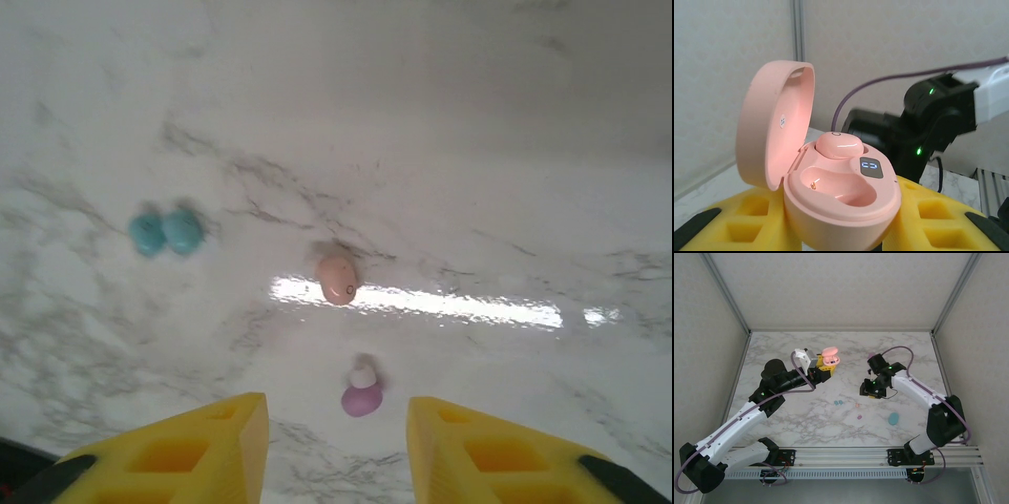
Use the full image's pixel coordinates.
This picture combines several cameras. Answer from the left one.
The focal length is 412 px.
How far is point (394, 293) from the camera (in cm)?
18.3
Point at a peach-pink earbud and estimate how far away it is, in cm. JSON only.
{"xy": [336, 277], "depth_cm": 17.8}
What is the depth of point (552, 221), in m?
0.15
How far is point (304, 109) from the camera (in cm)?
16.8
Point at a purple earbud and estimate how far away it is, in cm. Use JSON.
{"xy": [362, 397], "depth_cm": 19.4}
